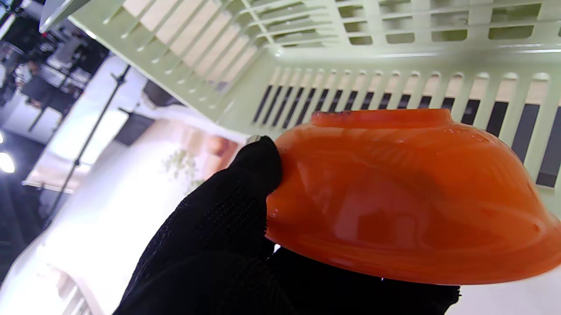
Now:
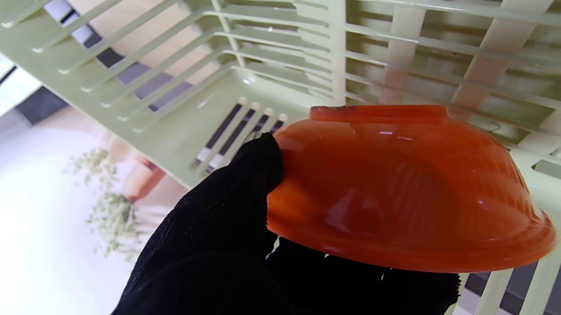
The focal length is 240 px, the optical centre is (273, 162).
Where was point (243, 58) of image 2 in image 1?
[272, 36]
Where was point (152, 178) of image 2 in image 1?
[221, 163]
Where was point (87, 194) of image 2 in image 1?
[177, 186]
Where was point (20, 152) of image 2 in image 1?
[125, 166]
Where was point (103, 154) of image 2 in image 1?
[182, 154]
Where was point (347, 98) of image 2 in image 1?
[350, 39]
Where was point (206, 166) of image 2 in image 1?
[261, 122]
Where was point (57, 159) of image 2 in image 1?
[151, 165]
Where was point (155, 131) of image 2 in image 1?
[222, 106]
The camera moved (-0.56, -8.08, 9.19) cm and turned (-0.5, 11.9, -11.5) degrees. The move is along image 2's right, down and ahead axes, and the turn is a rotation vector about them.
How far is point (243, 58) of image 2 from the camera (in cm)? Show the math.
Match in image 1: (272, 36)
Lens distortion: small
Without the rotation = (272, 36) rotated by (0.5, -11.9, 11.5) degrees = (248, 29)
Parallax in y = 29 - 58 = -29 px
Pixels from centre = 29 - 162 = -133 px
Depth = (focal length · move down - pixels from centre · move ahead) / parallax = (240 · (-8.08) - (-133) · 9.19) / (-29) = (-1939.2 - (-1222.27)) / (-29) = -716.93 / (-29) = 24.7 cm
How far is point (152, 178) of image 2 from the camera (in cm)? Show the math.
Match in image 1: (221, 163)
Lens distortion: small
Without the rotation = (221, 163) rotated by (0.5, -11.9, 11.5) degrees = (167, 145)
Parallax in y = 145 - 178 = -33 px
Pixels from centre = 145 - 162 = -17 px
Depth = (focal length · move down - pixels from centre · move ahead) / parallax = (240 · (-8.08) - (-17) · 9.19) / (-33) = (-1939.2 - (-156.23)) / (-33) = -1782.97 / (-33) = 54.0 cm
